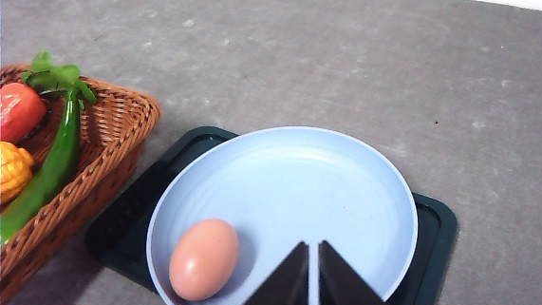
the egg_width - 4.3 cm
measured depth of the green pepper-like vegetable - 36.0 cm
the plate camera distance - 37.2 cm
